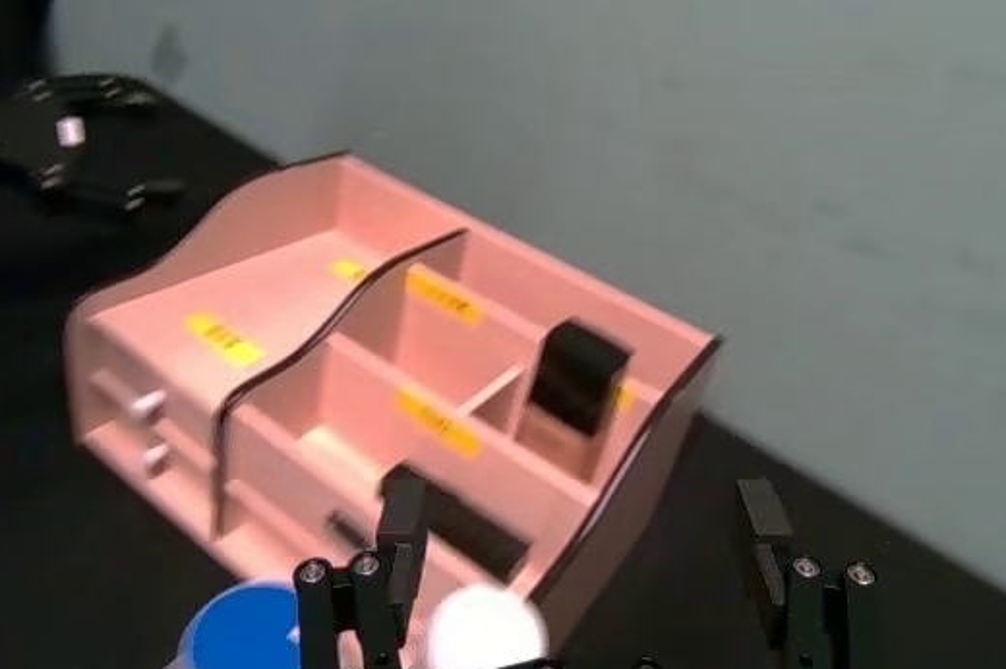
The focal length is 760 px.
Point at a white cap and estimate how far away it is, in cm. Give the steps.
Position in the image: (482, 629)
Edges: (423, 642), (538, 613)
Apparent size = sqrt((538 - 423)^2 + (642 - 613)^2) = 119 px
True size ≈ 3.4 cm
Distance from the camera = focal length * true size / apparent size = 760 * 3.4 / 119 = 21.7 cm
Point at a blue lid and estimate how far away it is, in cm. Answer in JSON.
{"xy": [242, 640], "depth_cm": 28.9}
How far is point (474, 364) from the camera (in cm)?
41.9
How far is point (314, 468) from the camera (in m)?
0.33
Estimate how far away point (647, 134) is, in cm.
55.9
